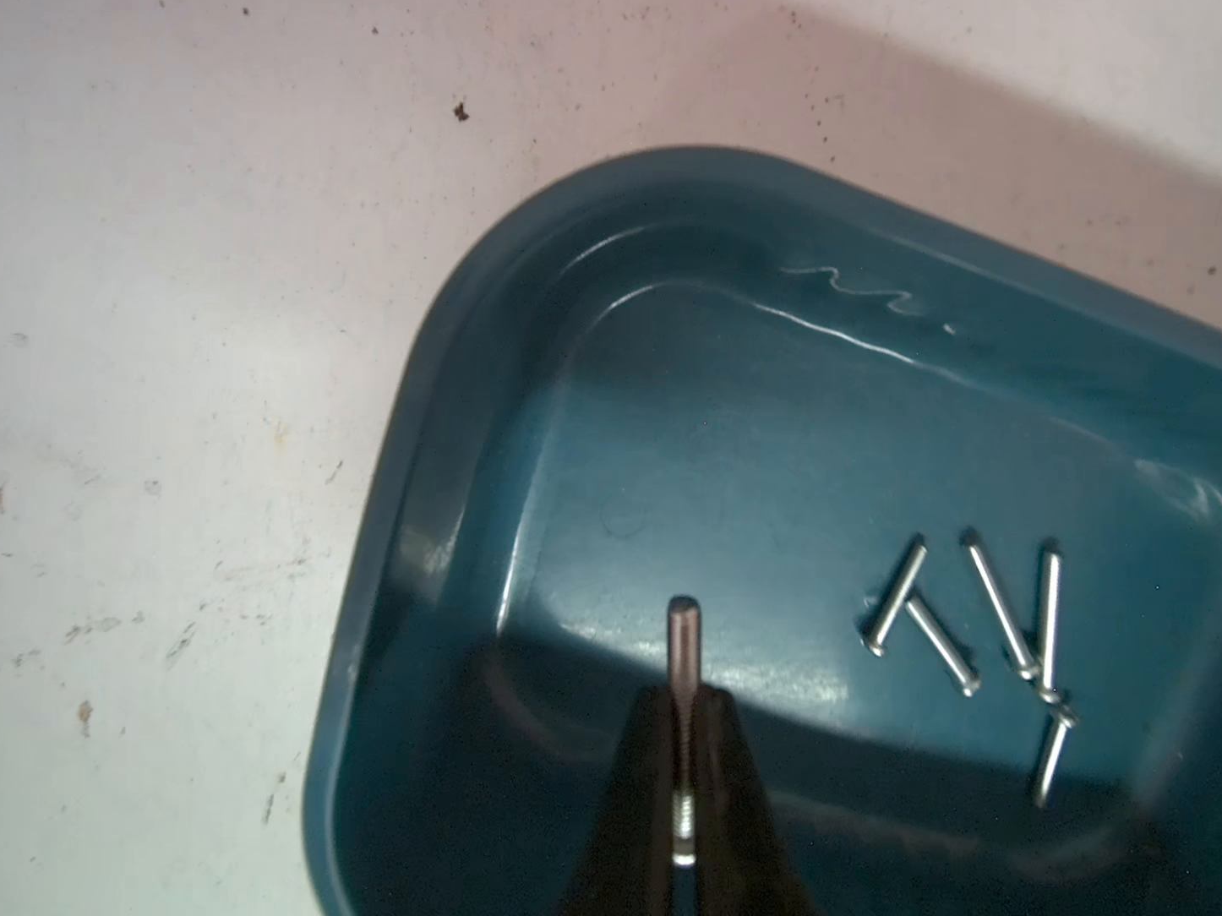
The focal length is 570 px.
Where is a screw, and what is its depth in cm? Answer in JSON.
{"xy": [902, 586], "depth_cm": 16.6}
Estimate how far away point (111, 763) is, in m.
0.166
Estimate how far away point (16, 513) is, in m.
0.152
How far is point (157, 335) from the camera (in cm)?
14.7
